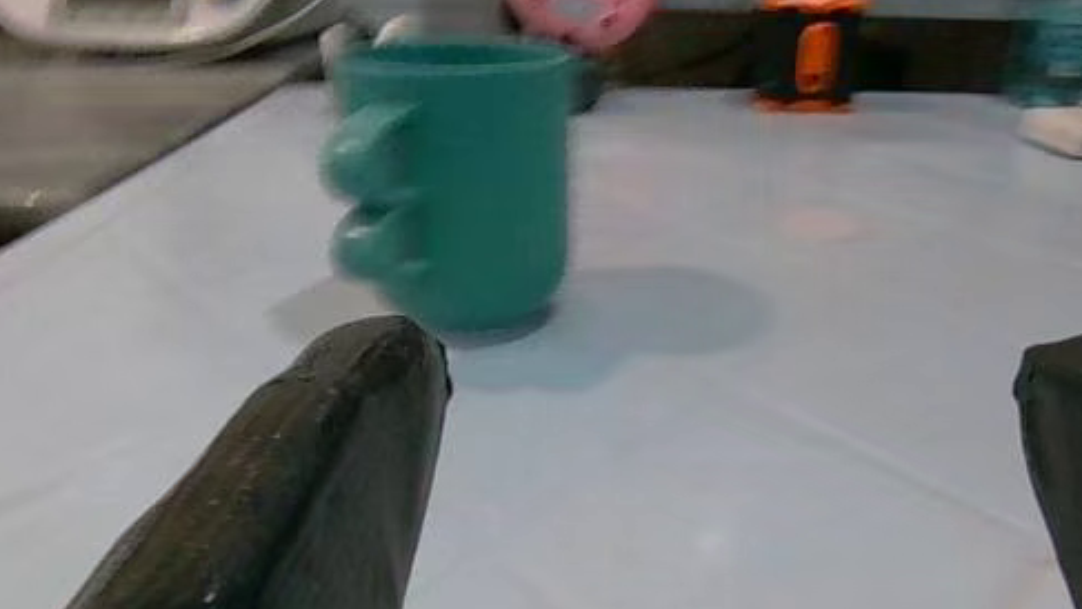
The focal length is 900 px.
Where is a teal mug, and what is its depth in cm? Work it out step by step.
Location: (447, 147)
Edge pixels: (324, 181), (564, 188)
Apparent size = √((564 − 324)² + (188 − 181)²) = 240 px
True size ≈ 7.9 cm
Depth = focal length × true size / apparent size = 900 × 7.9 / 240 = 29.6 cm
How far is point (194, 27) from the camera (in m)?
0.785
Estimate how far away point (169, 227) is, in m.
0.430
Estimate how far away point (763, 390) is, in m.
0.301
